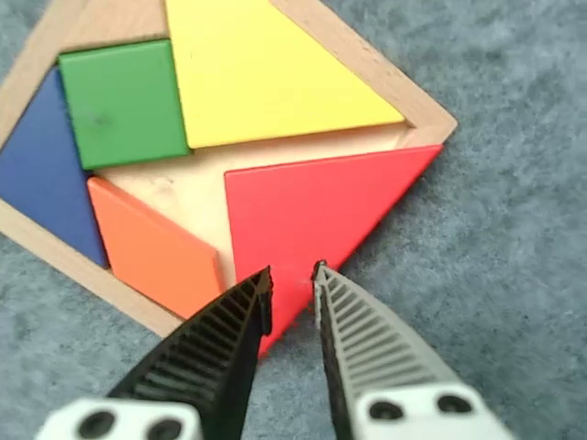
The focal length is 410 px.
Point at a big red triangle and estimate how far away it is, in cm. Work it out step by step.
Position in the image: (303, 206)
Edge pixels: (256, 168), (352, 251)
Size in the image = √((352 - 256)² + (251 - 168)²) = 127 px
True size ≈ 4.1 cm
Depth = focal length × true size / size in the image = 410 × 4.1 / 127 = 13.2 cm
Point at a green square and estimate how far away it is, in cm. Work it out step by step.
Position in the image: (120, 102)
Edge pixels: (112, 46), (133, 162)
Size in the image = √((133 - 112)² + (162 - 46)²) = 118 px
True size ≈ 3.5 cm
Depth = focal length × true size / size in the image = 410 × 3.5 / 118 = 12.2 cm
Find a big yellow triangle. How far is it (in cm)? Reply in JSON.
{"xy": [267, 77], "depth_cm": 12.5}
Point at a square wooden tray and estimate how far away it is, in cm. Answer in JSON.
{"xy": [417, 104], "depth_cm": 12.7}
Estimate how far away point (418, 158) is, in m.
0.124
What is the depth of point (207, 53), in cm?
12.3
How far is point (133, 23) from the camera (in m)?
0.122
